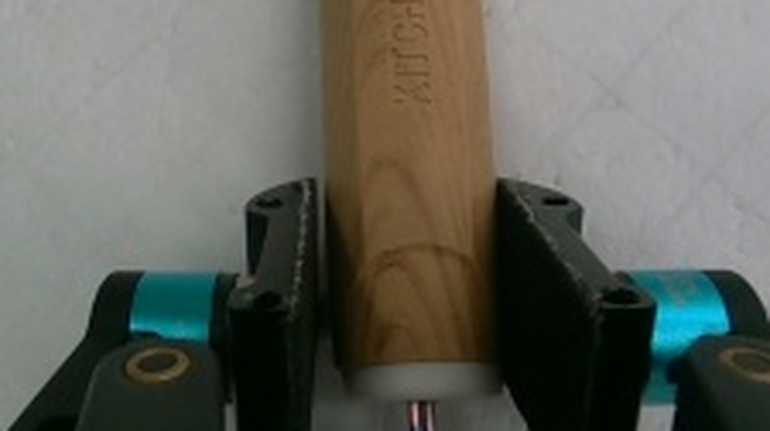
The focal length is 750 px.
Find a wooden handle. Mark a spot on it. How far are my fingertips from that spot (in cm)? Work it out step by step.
Where the fingertips would meet: pixel (386, 274), depth ≈ 11.2 cm
Wooden handle: pixel (405, 90), depth ≈ 9.4 cm
Ahead = object depth − fingertip depth = 9.4 − 11.2 = -1.8 cm
Right of the fingertips ≈ 0.1 cm
Down from the fingertips ≈ -2.5 cm
Straight-line distance = √(ahead² + right² + down²) = √((-1.8)² + 0.1² + (-2.5)²) = 3.1 cm
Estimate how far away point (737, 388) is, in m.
0.065
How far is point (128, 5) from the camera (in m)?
0.122
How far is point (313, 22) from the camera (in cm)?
12.0
